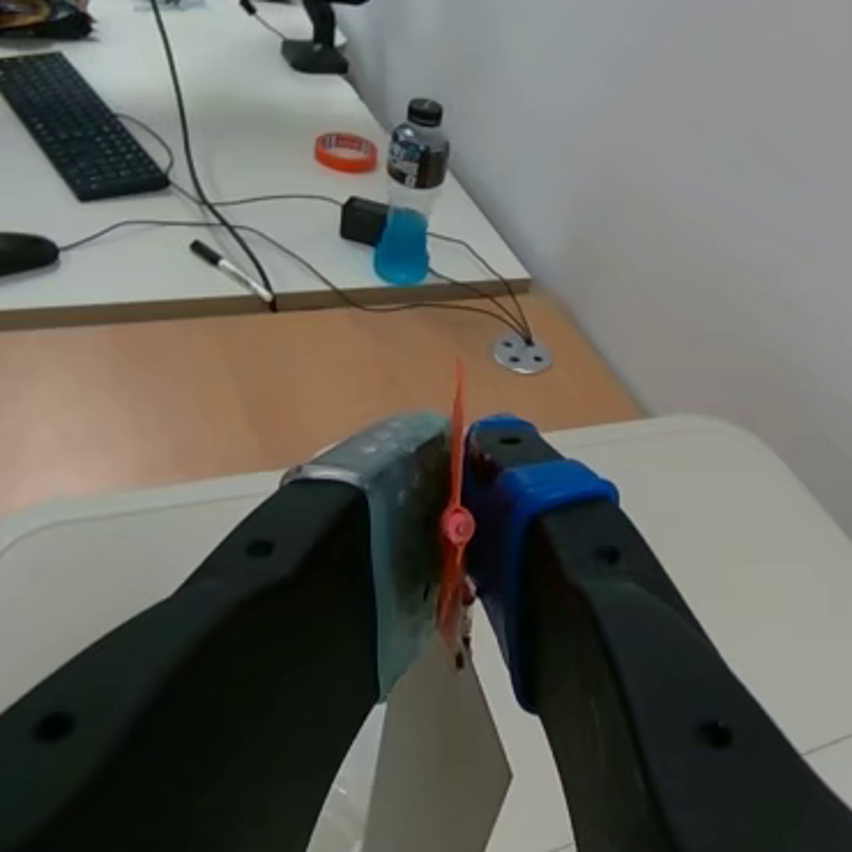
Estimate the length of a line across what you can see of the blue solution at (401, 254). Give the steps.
Actual span ≈ 9.4 cm
Opposite edges: (401, 208), (401, 284)
Apparent span = 284 - 208 = 76 px
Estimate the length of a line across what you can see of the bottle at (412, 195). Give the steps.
Actual span ≈ 22.9 cm
Opposite edges: (400, 285), (426, 100)
Apparent span = sqrt((426 - 400)^2 + (285 - 100)^2) = 187 px
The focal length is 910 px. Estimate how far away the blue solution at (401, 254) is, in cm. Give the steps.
Distance from the camera = focal length * actual span / apparent span = 910 * 9.4 / 76 = 112.6 cm
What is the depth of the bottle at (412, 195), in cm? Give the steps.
Distance from the camera = focal length * actual span / apparent span = 910 * 22.9 / 187 = 111.4 cm
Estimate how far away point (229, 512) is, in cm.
52.4
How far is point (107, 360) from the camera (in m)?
0.915
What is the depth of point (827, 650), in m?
0.554
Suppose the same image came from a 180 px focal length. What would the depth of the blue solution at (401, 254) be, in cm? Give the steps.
Distance from the camera = focal length * actual span / apparent span = 180 * 9.4 / 76 = 22.3 cm
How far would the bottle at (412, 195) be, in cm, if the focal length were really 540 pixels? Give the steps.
Distance from the camera = focal length * actual span / apparent span = 540 * 22.9 / 187 = 66.1 cm
